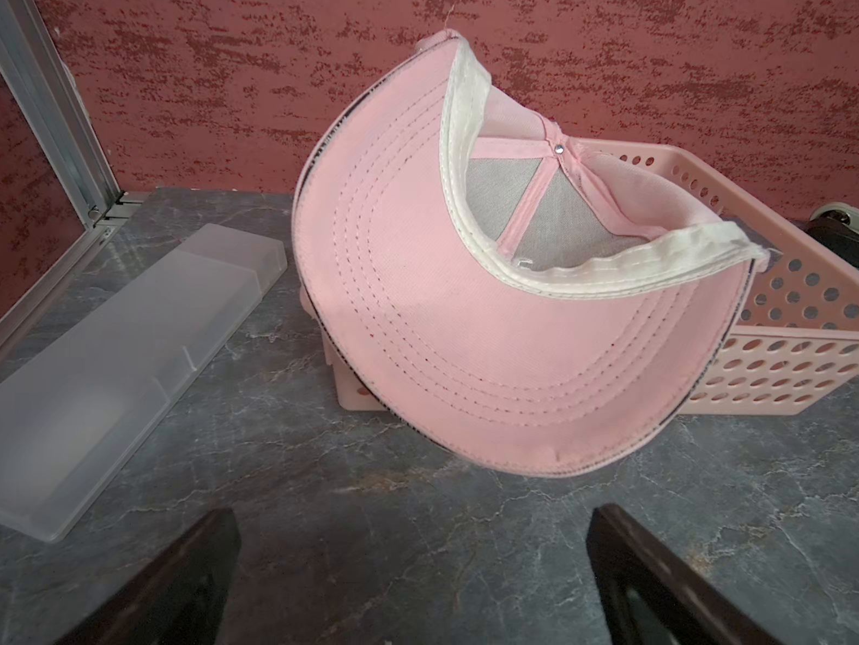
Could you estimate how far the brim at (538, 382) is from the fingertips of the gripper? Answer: roughly 0.072 m
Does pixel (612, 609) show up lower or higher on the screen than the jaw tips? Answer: lower
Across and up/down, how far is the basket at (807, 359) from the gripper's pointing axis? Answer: 0.230 m to the right and 0.030 m down
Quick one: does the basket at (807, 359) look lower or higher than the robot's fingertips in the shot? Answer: higher
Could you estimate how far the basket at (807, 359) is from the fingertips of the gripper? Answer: roughly 0.260 m
